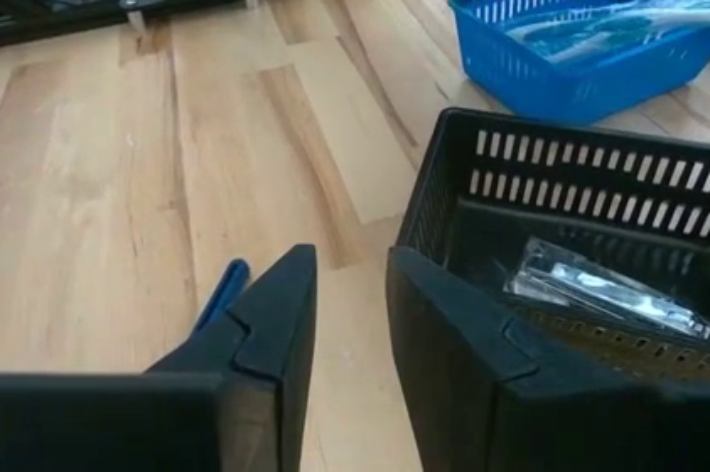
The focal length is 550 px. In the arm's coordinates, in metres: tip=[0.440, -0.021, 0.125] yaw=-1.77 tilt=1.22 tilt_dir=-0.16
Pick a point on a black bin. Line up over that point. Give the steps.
Black bin: pixel (584, 204)
Where the gripper would land: below the image
Gap right in the image ≈ 0.118 m
Gap up in the image ≈ 0.131 m
Image right, in the arm's axes = (cos(yaw), sin(yaw)) = (cos(-1.77), sin(-1.77)) = (-0.198, -0.980)
Image up, in the arm's axes = (-sin(yaw), cos(yaw)) = (0.980, -0.198)
Move = gap right × image right + gap up × image up = 0.118 × (-0.198, -0.980) + 0.131 × (0.980, -0.198) = (0.105, -0.142) m
Goal = tip + move = (0.440, -0.021) + (0.105, -0.142) = (0.545, -0.163) m
Distance to move = √(0.105² + (-0.142)²) = 0.177 m
Lined up already (within 0.02 m)? 0.177 ≥ 0.02, so no
